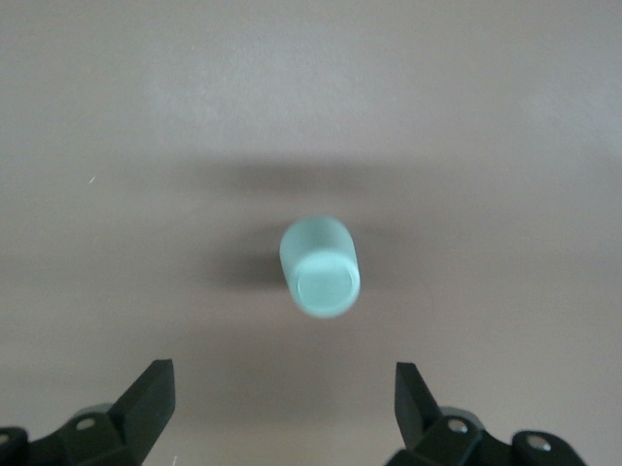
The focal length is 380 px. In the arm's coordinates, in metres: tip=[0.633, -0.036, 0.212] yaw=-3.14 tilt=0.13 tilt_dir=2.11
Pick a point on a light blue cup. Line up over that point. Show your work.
Light blue cup: at (318, 254)
Where the gripper would land: (285, 260)
Gap right in the image: about 0.025 m
Gap up in the image: about 0.013 m
Image right, in the arm's axes = (cos(yaw), sin(yaw)) = (cos(-3.14), sin(-3.14)) = (-1.000, -0.002)
Image up, in the arm's axes = (-sin(yaw), cos(yaw)) = (0.002, -1.000)
Move = gap right * image right + gap up * image up = 0.025 * (-1.000, -0.002) + 0.013 * (0.002, -1.000) = (-0.025, -0.013) m
Target = tip + move = (0.633, -0.036) + (-0.025, -0.013) = (0.608, -0.049) m
Length of the move = sqrt((-0.025)^2 + (-0.013)^2) = 0.028 m
Lined up already (within 0.02 m)? 0.028 >= 0.02, so no
